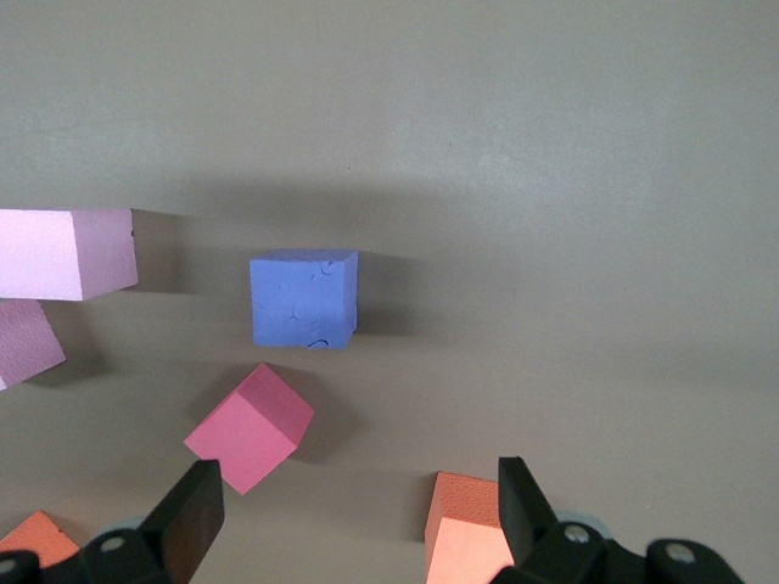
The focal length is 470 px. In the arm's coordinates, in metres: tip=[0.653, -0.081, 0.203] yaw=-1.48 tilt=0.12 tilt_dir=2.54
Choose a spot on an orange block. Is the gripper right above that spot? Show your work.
Orange block: pixel (466, 544)
Spot straight below the gripper: (396, 315)
Error right in the image ~ 0.054 m
Error up in the image ~ -0.157 m
Image right, in the arm's axes = (cos(yaw), sin(yaw)) = (cos(-1.48), sin(-1.48)) = (0.091, -0.996)
Image up, in the arm's axes = (-sin(yaw), cos(yaw)) = (0.996, 0.091)
Move = error right * image right + error up * image up = 0.054 * (0.091, -0.996) + (-0.157) * (0.996, 0.091) = (-0.151, -0.068) m
Target = tip + move = (0.653, -0.081) + (-0.151, -0.068) = (0.502, -0.149) m
Length of the move = sqrt((-0.151)**2 + (-0.068)**2) = 0.166 m
Lined up (within 0.02 m)? 0.166 >= 0.02, so no
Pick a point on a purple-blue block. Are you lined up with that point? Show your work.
Purple-blue block: pixel (304, 288)
Spot straight below the gripper: (396, 315)
Error right in the image ~ -0.055 m
Error up in the image ~ 0.033 m
Image right, in the arm's axes = (cos(yaw), sin(yaw)) = (cos(-1.48), sin(-1.48)) = (0.091, -0.996)
Image up, in the arm's axes = (-sin(yaw), cos(yaw)) = (0.996, 0.091)
Move = error right * image right + error up * image up = -0.055 * (0.091, -0.996) + 0.033 * (0.996, 0.091) = (0.028, 0.058) m
Target = tip + move = (0.653, -0.081) + (0.028, 0.058) = (0.681, -0.023) m
Length of the move = sqrt(0.028**2 + 0.058**2) = 0.064 m
Lined up (within 0.02 m)? 0.064 >= 0.02, so no
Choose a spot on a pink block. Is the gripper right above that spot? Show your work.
Pink block: pixel (256, 428)
Spot straight below the gripper: (396, 315)
Error right in the image ~ -0.096 m
Error up in the image ~ -0.068 m
Image right, in the arm's axes = (cos(yaw), sin(yaw)) = (cos(-1.48), sin(-1.48)) = (0.091, -0.996)
Image up, in the arm's axes = (-sin(yaw), cos(yaw)) = (0.996, 0.091)
Move = error right * image right + error up * image up = -0.096 * (0.091, -0.996) + (-0.068) * (0.996, 0.091) = (-0.076, 0.089) m
Target = tip + move = (0.653, -0.081) + (-0.076, 0.089) = (0.577, 0.008) m
Length of the move = sqrt((-0.076)**2 + 0.089**2) = 0.117 m
Lined up (within 0.02 m)? 0.117 >= 0.02, so no
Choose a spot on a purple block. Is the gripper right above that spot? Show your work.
Purple block: pixel (31, 349)
Spot straight below the gripper: (396, 315)
Error right in the image ~ -0.281 m
Error up in the image ~ -0.022 m
Image right, in the arm's axes = (cos(yaw), sin(yaw)) = (cos(-1.48), sin(-1.48)) = (0.091, -0.996)
Image up, in the arm's axes = (-sin(yaw), cos(yaw)) = (0.996, 0.091)
Move = error right * image right + error up * image up = -0.281 * (0.091, -0.996) + (-0.022) * (0.996, 0.091) = (-0.047, 0.278) m
Target = tip + move = (0.653, -0.081) + (-0.047, 0.278) = (0.606, 0.197) m
Length of the move = sqrt((-0.047)**2 + 0.278**2) = 0.282 m
Lined up (within 0.02 m)? 0.282 >= 0.02, so no
